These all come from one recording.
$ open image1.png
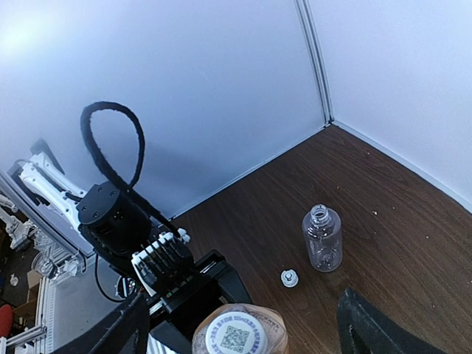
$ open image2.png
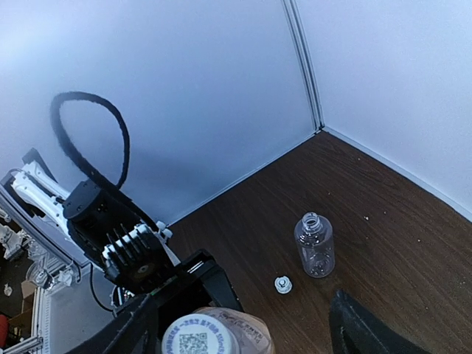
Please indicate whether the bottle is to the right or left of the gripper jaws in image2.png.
right
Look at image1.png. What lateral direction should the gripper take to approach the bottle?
right
